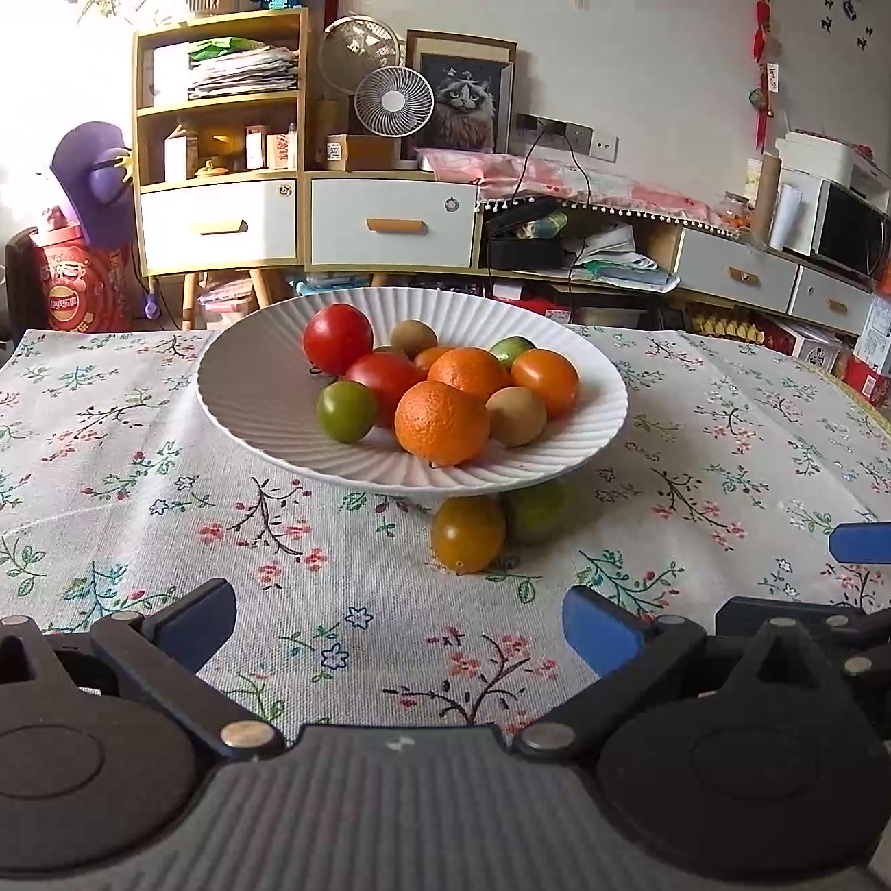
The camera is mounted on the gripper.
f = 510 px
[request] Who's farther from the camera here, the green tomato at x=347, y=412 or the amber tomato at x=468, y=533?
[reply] the green tomato
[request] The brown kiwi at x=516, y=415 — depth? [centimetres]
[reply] 20.8 centimetres
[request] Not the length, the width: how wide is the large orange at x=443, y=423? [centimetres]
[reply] 3.8 centimetres
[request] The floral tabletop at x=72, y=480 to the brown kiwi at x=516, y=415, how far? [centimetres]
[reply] 21.1 centimetres
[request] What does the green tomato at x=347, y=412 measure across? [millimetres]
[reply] 26 millimetres
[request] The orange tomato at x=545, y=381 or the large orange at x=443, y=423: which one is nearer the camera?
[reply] the large orange
